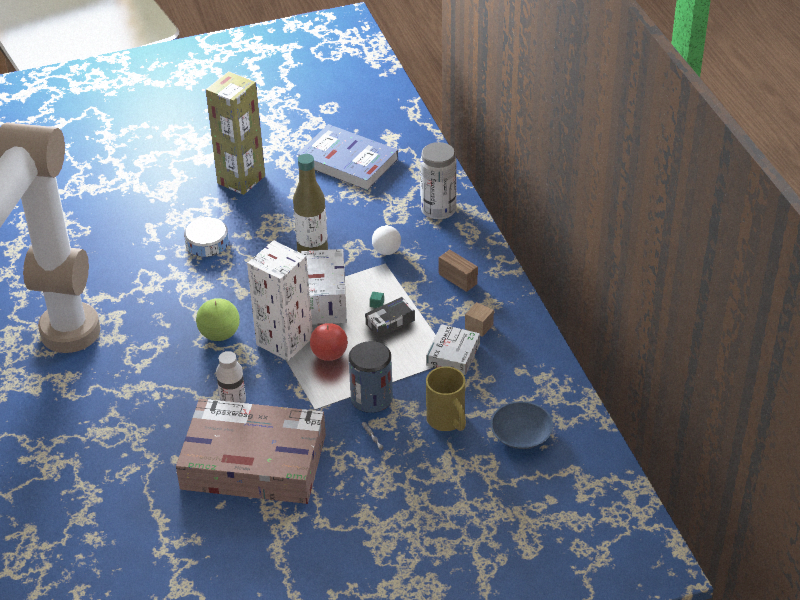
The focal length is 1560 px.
Report the depth value at the spot at (728, 374).
Answer: 2.69 meters
The bottle at (230, 378) is how far from the camera?
Answer: 2.69 meters
How far back from the lens is the mug at (445, 399)?
Answer: 2.64 meters
Depth estimate for the cube at (479, 319), please.
Answer: 2.84 meters
Report the depth value at the block at (458, 270).
Answer: 2.93 meters
i need the depth for the spot at (258, 312)
Answer: 2.79 meters
Estimate how far the bottle at (230, 378) lies from the cube at (479, 319) in the physical scene.
Answer: 0.47 meters
The spot at (156, 53) is it farther from camera than the spot at (650, 23)? Reply YES or NO.
Answer: YES
